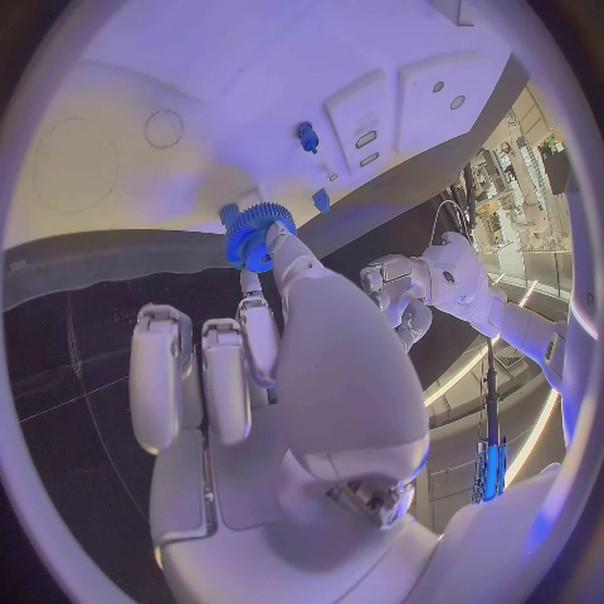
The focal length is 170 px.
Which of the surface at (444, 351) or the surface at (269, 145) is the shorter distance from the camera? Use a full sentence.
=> Between the surface at (444, 351) and the surface at (269, 145), the lens is nearest to the surface at (269, 145).
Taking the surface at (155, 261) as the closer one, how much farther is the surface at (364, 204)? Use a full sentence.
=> The surface at (364, 204) is more remote from the camera than the surface at (155, 261) by 149 millimetres.
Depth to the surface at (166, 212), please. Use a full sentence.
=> The camera is separated from the surface at (166, 212) by 117 millimetres.
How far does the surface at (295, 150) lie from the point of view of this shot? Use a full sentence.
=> Relative to the camera, the surface at (295, 150) sits at a depth of 130 millimetres.
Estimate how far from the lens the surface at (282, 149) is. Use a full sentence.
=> Looking through the camera, the surface at (282, 149) is about 123 millimetres away.
